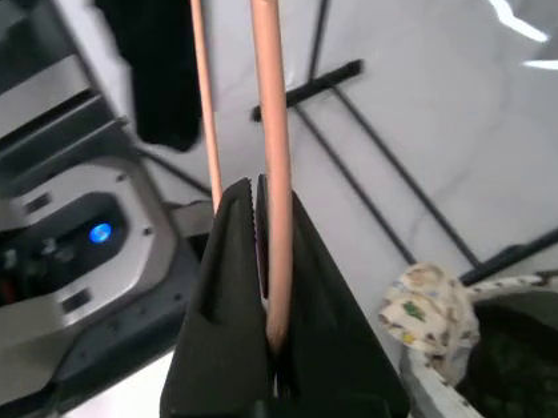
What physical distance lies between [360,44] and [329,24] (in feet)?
0.43

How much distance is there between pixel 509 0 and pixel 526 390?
1190 millimetres

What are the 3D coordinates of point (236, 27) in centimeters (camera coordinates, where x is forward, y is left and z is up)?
(148.3, 15.2, 63.6)

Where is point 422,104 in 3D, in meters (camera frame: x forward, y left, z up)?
(1.408, -0.441, 0.328)

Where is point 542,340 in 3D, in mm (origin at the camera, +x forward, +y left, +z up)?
(1021, -569, -286)

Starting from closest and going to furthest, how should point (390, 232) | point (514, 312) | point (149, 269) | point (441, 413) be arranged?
point (149, 269) < point (441, 413) < point (514, 312) < point (390, 232)

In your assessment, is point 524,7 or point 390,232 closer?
point 390,232

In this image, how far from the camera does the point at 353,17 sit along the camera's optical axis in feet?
5.03

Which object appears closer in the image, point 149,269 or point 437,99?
point 149,269

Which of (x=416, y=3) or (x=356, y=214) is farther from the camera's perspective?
(x=416, y=3)

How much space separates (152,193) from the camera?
1.279 feet

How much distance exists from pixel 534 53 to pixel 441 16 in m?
0.31

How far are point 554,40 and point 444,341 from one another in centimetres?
115.0

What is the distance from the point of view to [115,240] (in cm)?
38.3

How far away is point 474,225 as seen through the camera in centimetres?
126.3

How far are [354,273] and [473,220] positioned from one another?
37.0 centimetres

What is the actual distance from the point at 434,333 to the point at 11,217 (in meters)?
0.61

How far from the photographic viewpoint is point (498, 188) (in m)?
1.31

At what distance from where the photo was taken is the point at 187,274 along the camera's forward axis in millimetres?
369

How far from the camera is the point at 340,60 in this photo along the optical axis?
1.46 meters

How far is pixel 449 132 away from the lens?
1371 mm

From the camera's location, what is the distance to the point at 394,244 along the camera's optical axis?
48.19 inches

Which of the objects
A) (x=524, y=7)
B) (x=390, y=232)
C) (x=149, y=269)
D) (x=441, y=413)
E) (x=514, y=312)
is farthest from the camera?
(x=524, y=7)
